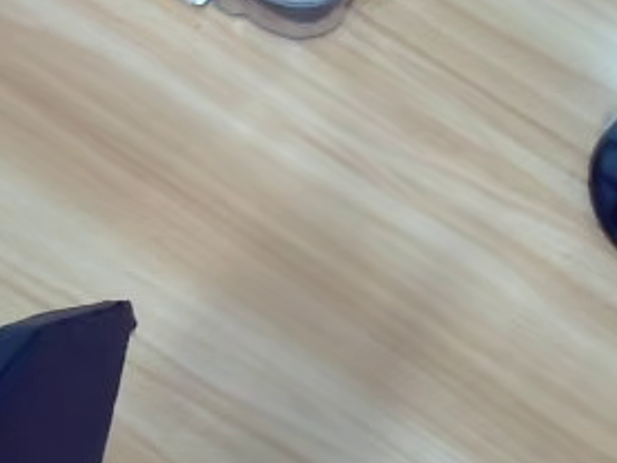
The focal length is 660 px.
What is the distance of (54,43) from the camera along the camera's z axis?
39.0 centimetres

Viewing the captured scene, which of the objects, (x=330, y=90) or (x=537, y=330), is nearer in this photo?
(x=537, y=330)

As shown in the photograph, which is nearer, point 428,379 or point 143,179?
point 428,379

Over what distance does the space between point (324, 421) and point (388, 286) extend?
3.07 inches

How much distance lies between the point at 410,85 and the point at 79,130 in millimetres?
179

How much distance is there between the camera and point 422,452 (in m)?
0.310

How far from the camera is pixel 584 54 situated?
15.61 inches

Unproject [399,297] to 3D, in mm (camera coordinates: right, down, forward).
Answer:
(47, 34, 340)

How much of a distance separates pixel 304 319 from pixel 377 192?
8.1cm

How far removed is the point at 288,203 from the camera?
1.176 feet

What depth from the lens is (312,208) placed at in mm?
358

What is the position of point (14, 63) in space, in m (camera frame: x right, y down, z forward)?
(-0.152, -0.086, 0.385)

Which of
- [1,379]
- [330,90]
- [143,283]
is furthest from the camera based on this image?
[330,90]

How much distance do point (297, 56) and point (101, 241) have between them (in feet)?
0.484

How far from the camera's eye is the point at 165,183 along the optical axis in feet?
1.185

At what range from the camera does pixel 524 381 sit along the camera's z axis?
32.4 centimetres

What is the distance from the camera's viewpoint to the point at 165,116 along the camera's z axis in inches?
14.79

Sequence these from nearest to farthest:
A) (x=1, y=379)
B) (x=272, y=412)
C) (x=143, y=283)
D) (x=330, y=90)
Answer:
(x=1, y=379)
(x=272, y=412)
(x=143, y=283)
(x=330, y=90)

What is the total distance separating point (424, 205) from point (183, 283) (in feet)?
0.435

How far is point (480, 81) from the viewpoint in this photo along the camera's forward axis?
38.8cm

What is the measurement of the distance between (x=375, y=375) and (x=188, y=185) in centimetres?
13.8

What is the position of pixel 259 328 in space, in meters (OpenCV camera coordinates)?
(-0.025, 0.049, 0.333)

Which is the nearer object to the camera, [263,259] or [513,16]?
[263,259]
